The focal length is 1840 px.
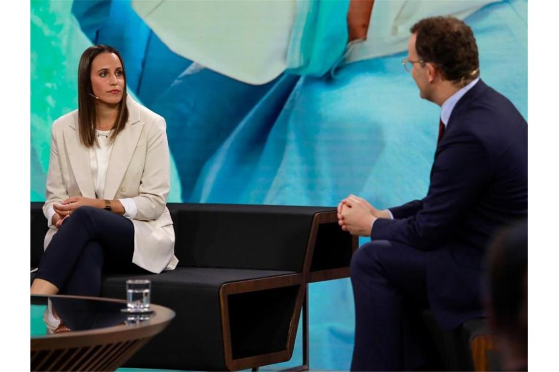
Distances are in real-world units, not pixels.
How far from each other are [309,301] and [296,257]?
4.18ft

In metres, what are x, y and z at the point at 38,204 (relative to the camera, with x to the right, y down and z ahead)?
(-1.15, 0.09, 8.74)

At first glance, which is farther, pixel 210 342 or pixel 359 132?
pixel 359 132

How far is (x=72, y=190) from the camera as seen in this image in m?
8.28

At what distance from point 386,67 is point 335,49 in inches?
12.6

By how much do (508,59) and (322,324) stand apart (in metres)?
1.64

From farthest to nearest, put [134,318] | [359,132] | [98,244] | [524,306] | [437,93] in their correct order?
[359,132], [98,244], [437,93], [134,318], [524,306]

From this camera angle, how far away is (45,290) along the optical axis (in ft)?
23.6

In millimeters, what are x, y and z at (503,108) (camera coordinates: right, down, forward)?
(723, -249, 5941)

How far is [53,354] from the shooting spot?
476 cm

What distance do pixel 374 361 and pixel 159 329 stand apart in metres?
1.01

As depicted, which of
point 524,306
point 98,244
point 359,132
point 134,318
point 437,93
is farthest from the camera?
point 359,132

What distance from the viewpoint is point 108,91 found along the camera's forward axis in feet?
26.9

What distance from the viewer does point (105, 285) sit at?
750cm

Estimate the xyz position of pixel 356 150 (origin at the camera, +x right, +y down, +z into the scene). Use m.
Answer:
(0.37, -0.18, 8.98)

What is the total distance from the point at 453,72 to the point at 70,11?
4016 mm

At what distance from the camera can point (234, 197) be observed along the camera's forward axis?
9414 millimetres

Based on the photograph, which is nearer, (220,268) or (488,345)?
(488,345)

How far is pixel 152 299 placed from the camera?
7375mm

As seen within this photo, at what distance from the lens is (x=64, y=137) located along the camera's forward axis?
8.29 metres

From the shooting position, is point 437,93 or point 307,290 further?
point 307,290

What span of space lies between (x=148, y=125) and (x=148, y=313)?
2885mm

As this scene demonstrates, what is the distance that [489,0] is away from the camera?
8.55m
